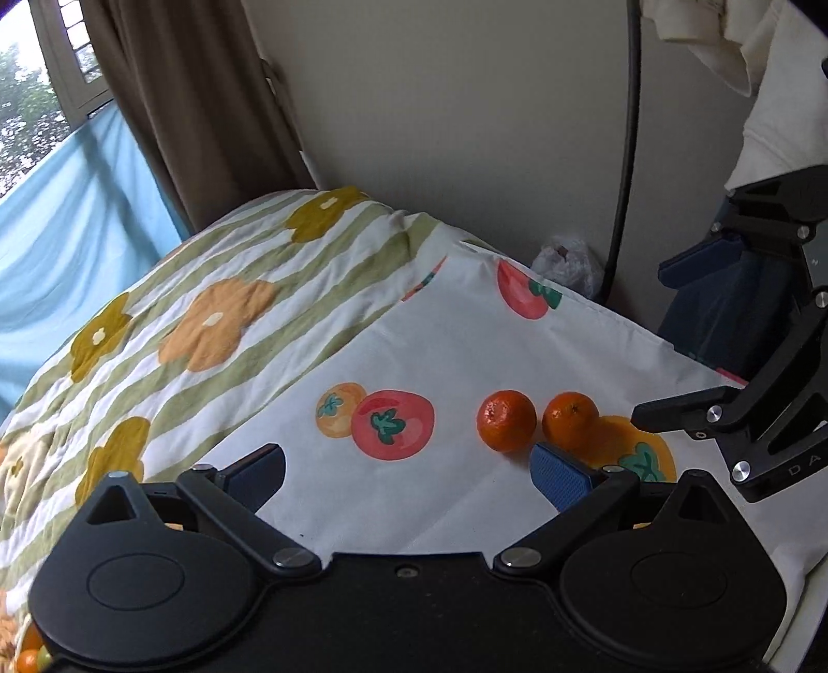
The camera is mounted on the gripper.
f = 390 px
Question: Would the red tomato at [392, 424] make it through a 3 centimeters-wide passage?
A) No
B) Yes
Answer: A

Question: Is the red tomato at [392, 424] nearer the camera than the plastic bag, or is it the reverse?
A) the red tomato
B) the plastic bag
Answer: A

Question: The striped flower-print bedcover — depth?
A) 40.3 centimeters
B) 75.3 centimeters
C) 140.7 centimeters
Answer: B

